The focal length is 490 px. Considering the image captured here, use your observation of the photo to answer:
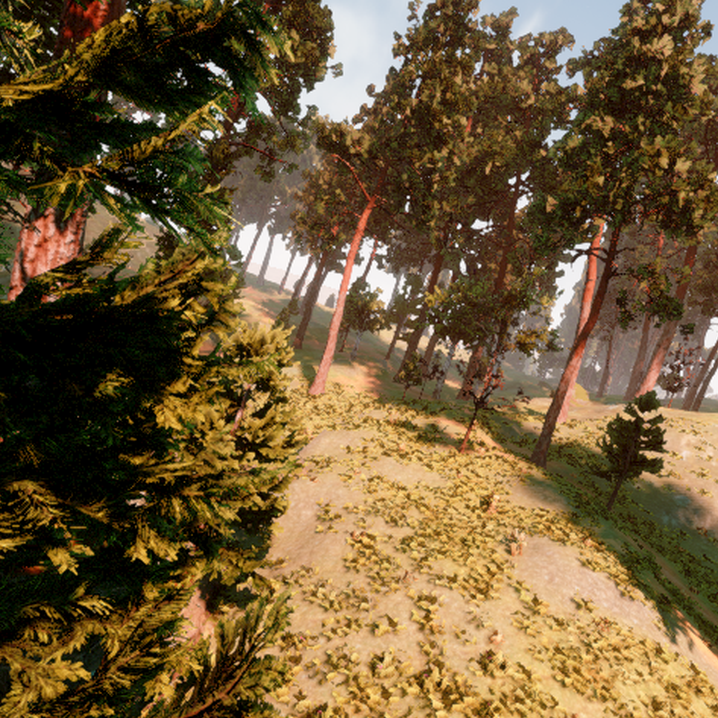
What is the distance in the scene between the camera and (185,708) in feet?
12.4

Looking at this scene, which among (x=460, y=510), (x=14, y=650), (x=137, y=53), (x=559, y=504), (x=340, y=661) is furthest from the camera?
(x=559, y=504)

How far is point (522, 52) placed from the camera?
45717 millimetres

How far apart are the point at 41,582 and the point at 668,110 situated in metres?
26.5

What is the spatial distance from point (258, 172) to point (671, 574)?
1490 inches

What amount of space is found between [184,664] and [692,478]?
31061 mm

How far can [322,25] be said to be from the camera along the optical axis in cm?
3435

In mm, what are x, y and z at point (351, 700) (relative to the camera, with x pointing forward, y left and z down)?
(11118, 139, 7866)

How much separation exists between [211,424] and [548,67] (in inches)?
1899

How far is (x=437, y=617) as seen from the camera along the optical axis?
43.5 ft

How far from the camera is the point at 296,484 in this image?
19.7 meters

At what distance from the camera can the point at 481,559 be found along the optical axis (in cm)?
1548

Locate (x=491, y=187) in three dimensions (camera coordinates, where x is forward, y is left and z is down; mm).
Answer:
(45217, -12566, -16081)

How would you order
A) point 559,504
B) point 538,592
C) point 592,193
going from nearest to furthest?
point 538,592
point 559,504
point 592,193

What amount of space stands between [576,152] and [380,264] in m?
42.0

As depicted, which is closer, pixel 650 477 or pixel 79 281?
pixel 79 281

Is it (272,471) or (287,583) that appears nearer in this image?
(272,471)

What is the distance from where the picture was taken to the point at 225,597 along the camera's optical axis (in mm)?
14814

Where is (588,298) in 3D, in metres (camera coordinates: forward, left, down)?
(34.26, -16.67, -4.34)

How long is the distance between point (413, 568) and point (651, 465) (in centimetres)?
1398

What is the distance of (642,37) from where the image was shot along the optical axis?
23.6 metres

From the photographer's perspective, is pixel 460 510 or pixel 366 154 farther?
pixel 366 154

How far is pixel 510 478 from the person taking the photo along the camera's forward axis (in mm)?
21324
